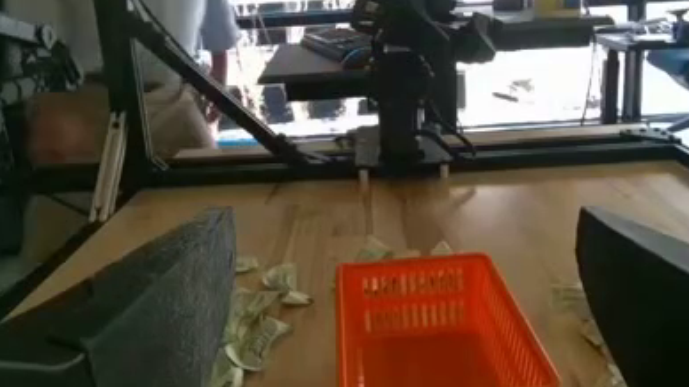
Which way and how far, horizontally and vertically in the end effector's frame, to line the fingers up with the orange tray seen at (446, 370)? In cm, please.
4.9 right; 23.0 down
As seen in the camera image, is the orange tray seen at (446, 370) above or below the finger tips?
below
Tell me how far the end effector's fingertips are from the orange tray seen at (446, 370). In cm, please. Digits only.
31.4
